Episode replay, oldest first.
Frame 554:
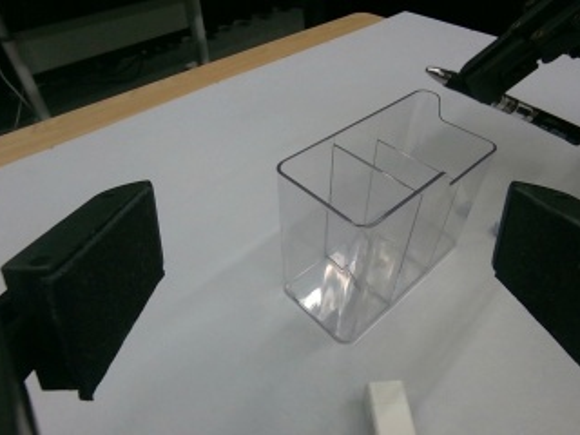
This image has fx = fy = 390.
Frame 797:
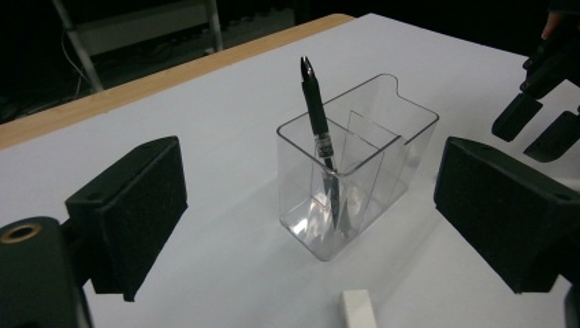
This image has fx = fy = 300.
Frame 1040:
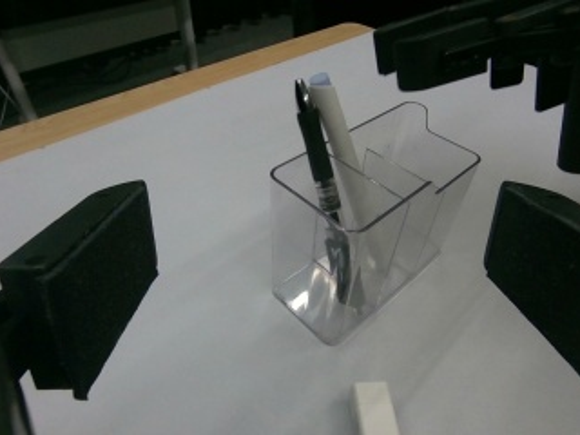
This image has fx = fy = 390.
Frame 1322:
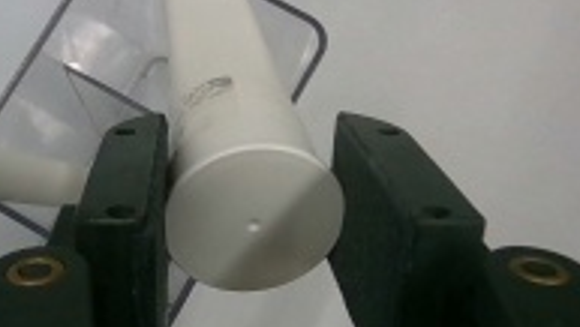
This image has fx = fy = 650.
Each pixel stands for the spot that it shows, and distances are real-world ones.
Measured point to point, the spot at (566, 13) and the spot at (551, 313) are 10.0 inches apart.
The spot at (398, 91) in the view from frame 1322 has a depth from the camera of 10.7 inches.
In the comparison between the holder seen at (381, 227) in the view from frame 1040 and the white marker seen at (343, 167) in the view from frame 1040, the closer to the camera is the holder.
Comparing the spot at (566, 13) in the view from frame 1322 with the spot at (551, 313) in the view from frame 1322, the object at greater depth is the spot at (566, 13) in the view from frame 1322.
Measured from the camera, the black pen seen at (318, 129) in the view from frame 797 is 7.1 inches away.
